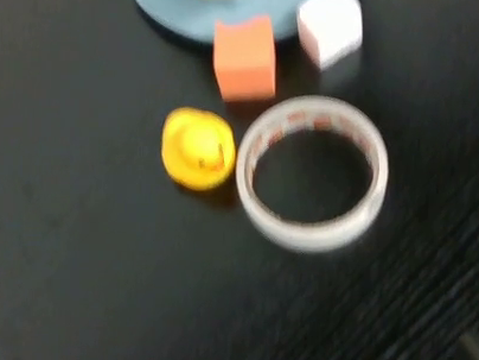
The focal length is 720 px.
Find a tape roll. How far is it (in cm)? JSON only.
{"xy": [300, 113], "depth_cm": 47.8}
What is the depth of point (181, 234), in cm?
45.6
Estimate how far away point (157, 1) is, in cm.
53.5
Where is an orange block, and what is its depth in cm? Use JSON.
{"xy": [243, 48], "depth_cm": 48.1}
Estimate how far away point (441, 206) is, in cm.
44.4
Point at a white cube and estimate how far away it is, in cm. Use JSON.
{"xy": [330, 18], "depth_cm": 48.7}
